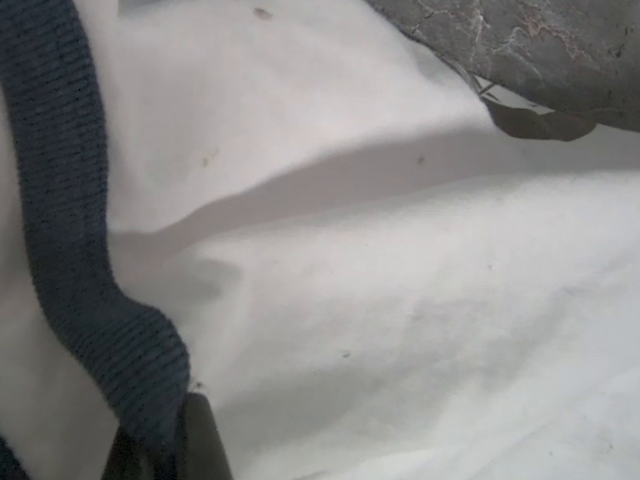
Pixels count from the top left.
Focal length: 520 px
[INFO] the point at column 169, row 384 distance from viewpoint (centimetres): 9.6
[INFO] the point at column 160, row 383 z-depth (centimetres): 9.5
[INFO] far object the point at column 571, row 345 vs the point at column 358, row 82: point at column 571, row 345
